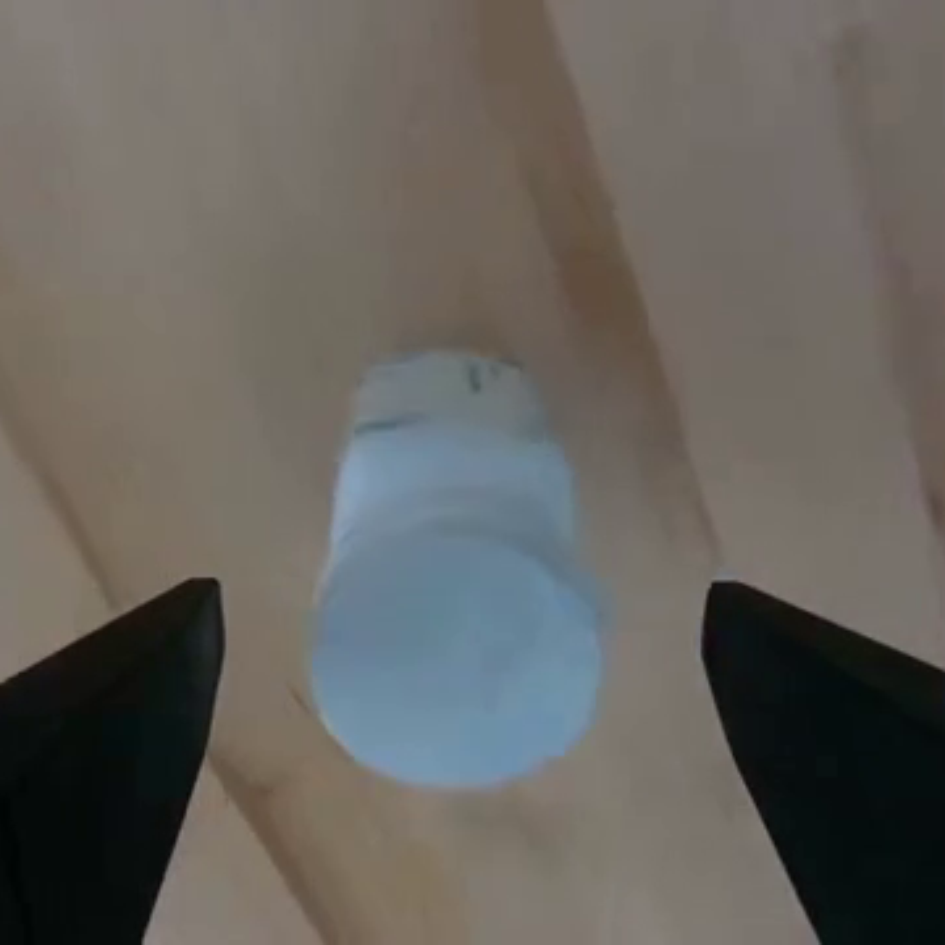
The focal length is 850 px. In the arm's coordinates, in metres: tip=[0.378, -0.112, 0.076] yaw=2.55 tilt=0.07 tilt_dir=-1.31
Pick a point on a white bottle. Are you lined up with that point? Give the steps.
White bottle: at (455, 591)
Going straight down, the gripper lands at: (480, 628)
Error right in the image ≈ -0.003 m
Error up in the image ≈ 0.006 m
Image right, in the arm's axes = (cos(yaw), sin(yaw)) = (cos(2.55), sin(2.55)) = (-0.830, 0.558)
Image up, in the arm's axes = (-sin(yaw), cos(yaw)) = (-0.558, -0.830)
Move = error right * image right + error up * image up = -0.003 * (-0.830, 0.558) + 0.006 * (-0.558, -0.830) = (-0.001, -0.007) m
Goal = tip + move = (0.378, -0.112) + (-0.001, -0.007) = (0.377, -0.119) m
Distance to move = sqrt((-0.001)^2 + (-0.007)^2) = 0.007 m
Lined up (within 0.02 m)? 0.007 < 0.02, so yes
